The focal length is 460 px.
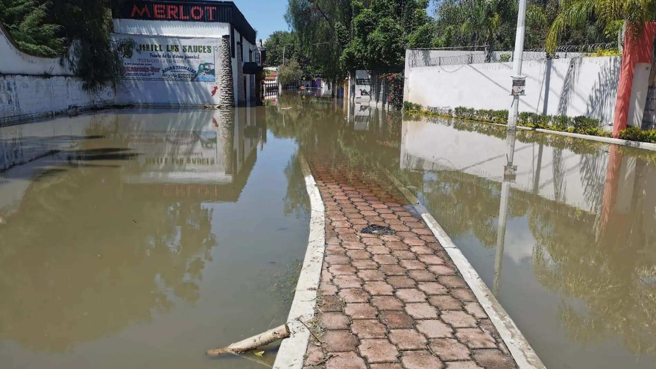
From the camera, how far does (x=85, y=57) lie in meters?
24.0

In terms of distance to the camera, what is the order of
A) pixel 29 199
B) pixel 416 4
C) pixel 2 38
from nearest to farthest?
1. pixel 29 199
2. pixel 2 38
3. pixel 416 4

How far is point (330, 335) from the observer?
340 cm

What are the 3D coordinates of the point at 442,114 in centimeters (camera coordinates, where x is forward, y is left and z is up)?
(2614, -654, 399)

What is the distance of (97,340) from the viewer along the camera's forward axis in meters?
3.48

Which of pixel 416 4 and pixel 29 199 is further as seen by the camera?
pixel 416 4

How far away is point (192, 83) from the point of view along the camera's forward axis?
2922 cm

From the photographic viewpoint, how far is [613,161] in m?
11.7

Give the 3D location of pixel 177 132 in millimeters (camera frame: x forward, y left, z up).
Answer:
(16266, 5360, 1852)

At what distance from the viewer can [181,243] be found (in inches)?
216

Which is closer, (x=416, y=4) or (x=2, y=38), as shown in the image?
(x=2, y=38)

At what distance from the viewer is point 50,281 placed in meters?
4.38

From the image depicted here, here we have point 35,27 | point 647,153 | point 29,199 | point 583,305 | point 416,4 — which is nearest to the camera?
point 583,305

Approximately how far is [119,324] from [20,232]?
9.89ft

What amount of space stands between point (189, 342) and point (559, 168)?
9.93 m

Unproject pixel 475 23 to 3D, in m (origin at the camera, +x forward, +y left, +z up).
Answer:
(25.92, -8.37, 9.13)

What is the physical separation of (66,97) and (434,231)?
22.3m

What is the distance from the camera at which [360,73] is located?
38.8 m

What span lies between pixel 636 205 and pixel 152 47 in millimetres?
27450

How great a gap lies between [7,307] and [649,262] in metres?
6.60

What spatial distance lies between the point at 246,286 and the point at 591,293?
338 cm

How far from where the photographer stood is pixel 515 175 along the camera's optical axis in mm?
9844

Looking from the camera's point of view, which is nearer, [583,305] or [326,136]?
[583,305]
